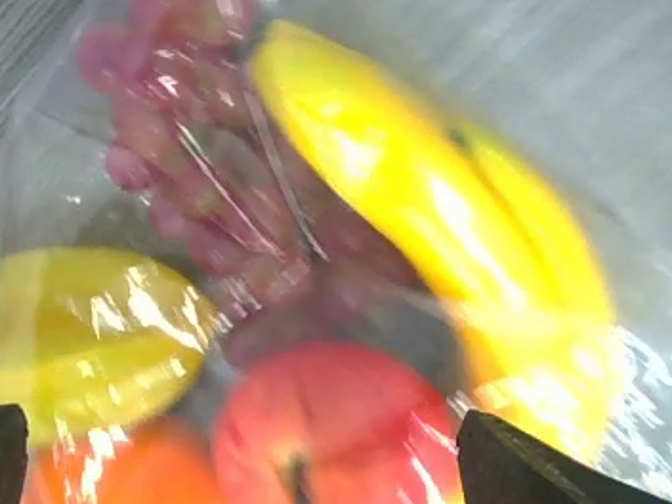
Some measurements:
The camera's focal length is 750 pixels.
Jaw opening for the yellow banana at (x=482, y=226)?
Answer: Best guess: 4.1 centimeters.
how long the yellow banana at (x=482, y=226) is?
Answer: Estimated 13.1 centimeters.
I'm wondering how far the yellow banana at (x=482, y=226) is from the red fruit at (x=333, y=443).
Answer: ~7.4 centimeters
